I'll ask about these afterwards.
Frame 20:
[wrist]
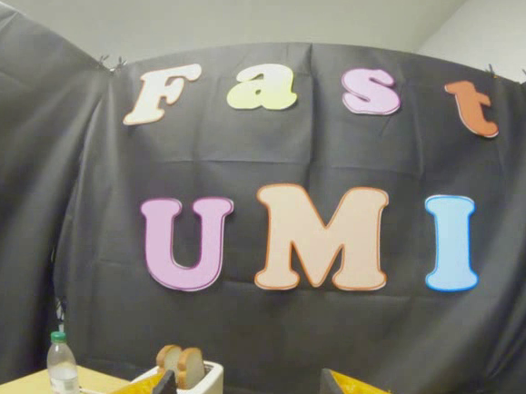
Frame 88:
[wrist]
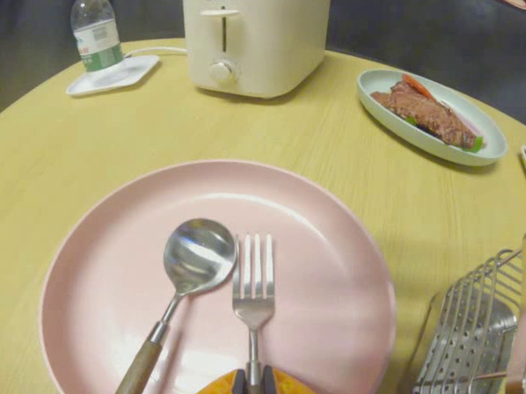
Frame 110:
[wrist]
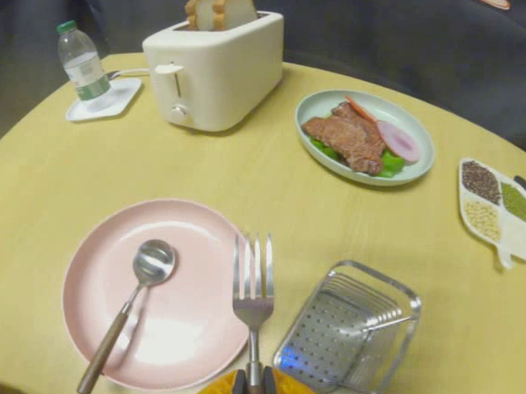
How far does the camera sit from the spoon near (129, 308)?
23.9 centimeters
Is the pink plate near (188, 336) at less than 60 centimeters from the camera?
yes
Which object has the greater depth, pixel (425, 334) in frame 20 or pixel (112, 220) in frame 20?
pixel (112, 220) in frame 20
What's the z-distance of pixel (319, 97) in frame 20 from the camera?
90.7 centimeters
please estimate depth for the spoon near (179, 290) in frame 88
16.3 centimeters
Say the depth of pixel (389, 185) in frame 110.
34.4 centimeters
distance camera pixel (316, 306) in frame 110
25.8 centimeters
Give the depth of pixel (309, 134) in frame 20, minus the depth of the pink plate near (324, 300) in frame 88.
69.8 centimeters
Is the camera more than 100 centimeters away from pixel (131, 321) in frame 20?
no
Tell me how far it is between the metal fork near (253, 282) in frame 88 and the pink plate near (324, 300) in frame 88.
4.5 centimeters
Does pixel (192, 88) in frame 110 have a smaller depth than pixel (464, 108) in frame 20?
yes
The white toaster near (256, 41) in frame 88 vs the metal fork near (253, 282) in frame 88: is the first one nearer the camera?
no
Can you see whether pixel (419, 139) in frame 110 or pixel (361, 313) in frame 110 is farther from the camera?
pixel (419, 139) in frame 110
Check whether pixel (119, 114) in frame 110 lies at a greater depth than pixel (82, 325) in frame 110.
yes
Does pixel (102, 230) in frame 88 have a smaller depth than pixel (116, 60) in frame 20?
yes
